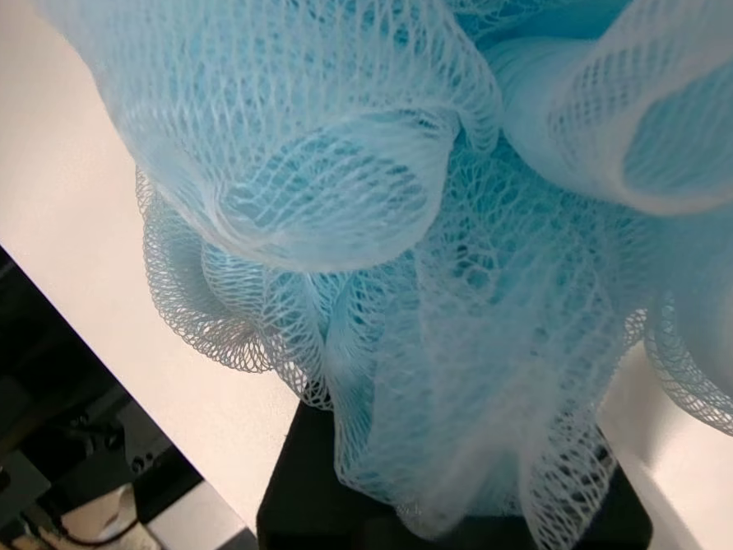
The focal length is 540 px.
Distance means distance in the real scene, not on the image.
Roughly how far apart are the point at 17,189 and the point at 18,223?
0.017 metres

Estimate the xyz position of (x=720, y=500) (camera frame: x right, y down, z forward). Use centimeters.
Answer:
(18.9, 12.0, 27.8)

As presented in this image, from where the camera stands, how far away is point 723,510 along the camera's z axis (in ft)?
0.914

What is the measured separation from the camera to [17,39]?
10.30 inches

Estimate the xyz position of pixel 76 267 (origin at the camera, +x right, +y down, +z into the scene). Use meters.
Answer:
(-0.144, -0.004, 0.268)

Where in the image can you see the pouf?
(454, 227)

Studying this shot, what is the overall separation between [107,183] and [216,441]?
5.53 inches

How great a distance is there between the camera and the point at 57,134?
0.263m

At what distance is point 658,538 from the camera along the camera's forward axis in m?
0.282

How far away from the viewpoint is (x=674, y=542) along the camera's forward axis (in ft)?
0.925

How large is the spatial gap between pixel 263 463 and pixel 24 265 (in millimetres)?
157

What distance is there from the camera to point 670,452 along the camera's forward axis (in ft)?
0.904

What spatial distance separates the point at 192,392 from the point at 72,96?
15.6 centimetres

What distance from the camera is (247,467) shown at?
280 mm

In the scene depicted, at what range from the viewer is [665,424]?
0.899 ft
